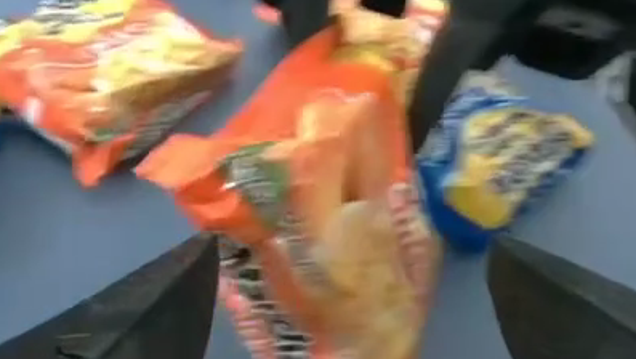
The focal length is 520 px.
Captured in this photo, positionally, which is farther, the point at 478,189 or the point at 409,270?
the point at 478,189

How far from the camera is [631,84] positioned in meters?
0.507

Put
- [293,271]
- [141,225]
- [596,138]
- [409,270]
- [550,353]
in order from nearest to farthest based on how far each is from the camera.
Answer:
[550,353], [293,271], [409,270], [141,225], [596,138]

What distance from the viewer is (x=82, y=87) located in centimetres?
24.4

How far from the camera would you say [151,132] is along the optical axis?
0.863 feet

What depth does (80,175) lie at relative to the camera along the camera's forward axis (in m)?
0.237

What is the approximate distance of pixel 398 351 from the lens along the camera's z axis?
0.130 metres

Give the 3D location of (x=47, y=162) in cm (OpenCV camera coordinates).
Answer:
(-13.2, -0.8, 24.9)

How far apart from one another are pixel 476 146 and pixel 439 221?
0.047m

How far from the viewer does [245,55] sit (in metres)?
0.347

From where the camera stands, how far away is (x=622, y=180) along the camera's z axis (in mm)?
318

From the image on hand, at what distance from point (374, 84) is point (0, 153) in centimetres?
20.6

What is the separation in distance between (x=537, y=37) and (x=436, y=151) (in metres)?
0.074

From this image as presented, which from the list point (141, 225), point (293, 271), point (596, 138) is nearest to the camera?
point (293, 271)

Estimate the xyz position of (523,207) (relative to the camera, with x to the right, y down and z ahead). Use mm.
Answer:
(103, 14, 264)

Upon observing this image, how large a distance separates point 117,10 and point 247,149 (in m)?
0.232

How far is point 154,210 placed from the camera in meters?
0.240

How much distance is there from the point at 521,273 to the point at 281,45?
0.298 m

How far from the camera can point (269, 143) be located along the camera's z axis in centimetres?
10.6

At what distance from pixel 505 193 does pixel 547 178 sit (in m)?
0.040

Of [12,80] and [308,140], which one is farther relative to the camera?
[12,80]

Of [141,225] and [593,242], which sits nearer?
[141,225]

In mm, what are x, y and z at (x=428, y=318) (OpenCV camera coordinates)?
(47, 59, 224)
